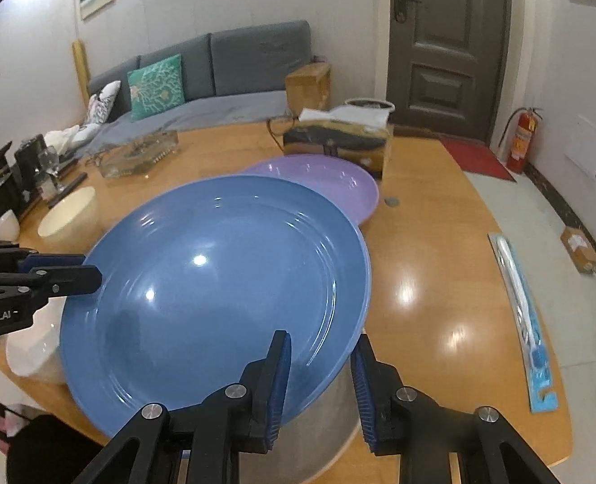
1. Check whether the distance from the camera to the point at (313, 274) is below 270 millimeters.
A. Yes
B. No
A
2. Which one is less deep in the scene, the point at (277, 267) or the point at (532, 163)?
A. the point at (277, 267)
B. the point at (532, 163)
A
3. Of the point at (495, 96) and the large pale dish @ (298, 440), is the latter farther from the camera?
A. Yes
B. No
B
